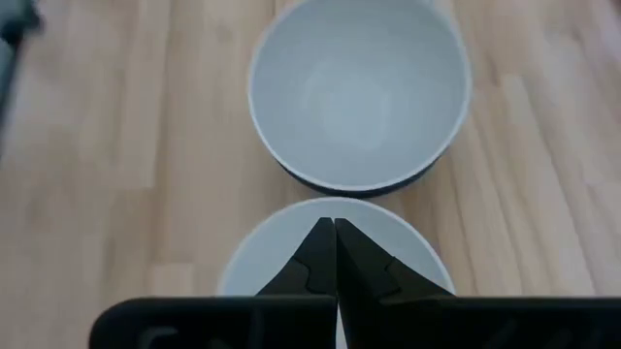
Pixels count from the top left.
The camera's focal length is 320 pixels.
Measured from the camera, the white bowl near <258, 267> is 22.5 centimeters away.
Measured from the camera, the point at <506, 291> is 26.3 centimeters away.
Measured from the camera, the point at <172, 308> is 3.4 centimeters away.
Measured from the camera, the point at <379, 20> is 24.5 centimeters away.
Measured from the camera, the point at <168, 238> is 30.7 centimeters away.
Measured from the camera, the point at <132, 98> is 36.6 centimeters away.
